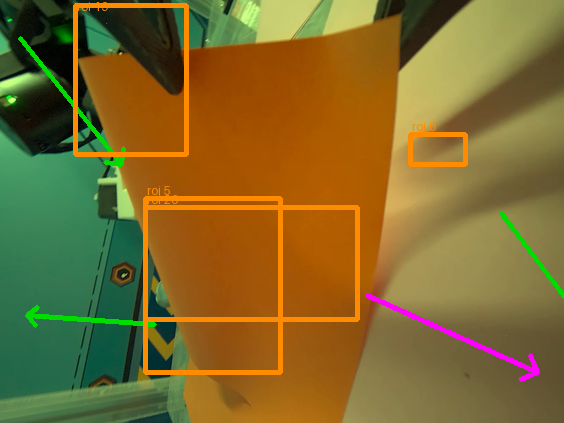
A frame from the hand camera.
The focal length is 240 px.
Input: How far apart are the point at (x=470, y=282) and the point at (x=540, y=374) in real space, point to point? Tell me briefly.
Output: Around 2.5 cm, point to point.
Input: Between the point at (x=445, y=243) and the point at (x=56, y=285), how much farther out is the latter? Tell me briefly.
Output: About 33.4 cm further away.
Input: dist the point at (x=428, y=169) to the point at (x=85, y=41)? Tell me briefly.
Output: ~34.6 cm
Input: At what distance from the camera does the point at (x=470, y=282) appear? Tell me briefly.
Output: Estimated at 8.1 cm.
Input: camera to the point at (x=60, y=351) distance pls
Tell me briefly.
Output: Estimated at 40.5 cm.
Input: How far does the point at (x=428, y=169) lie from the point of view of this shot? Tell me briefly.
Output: 10.1 cm.
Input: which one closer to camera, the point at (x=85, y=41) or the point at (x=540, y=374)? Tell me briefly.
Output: The point at (x=540, y=374) is closest.
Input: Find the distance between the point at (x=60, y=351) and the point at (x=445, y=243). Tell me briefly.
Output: It's about 59.9 cm.
